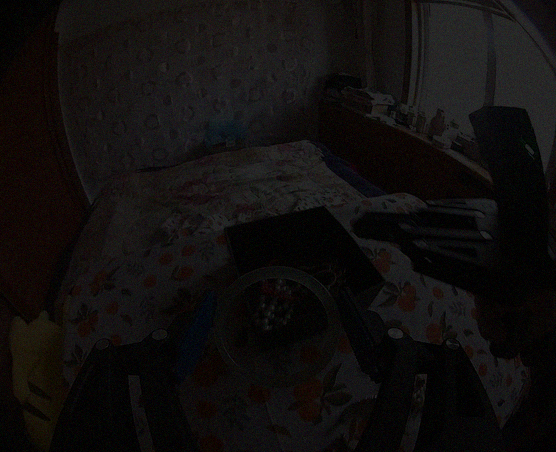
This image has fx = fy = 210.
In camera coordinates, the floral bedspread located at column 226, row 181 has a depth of one hundred two centimetres.
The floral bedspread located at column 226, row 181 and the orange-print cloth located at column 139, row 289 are eighty-six centimetres apart.
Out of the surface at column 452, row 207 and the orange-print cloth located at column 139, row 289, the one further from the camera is the orange-print cloth located at column 139, row 289.
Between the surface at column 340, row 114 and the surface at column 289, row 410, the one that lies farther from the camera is the surface at column 340, row 114.
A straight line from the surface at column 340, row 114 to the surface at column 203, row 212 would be one hundred fifty-eight centimetres long.
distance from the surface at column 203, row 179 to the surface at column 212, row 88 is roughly one hundred seven centimetres
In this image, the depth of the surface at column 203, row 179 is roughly one hundred four centimetres.
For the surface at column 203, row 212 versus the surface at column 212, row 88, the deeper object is the surface at column 212, row 88.
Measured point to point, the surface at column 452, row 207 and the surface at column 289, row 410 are twenty-three centimetres apart.
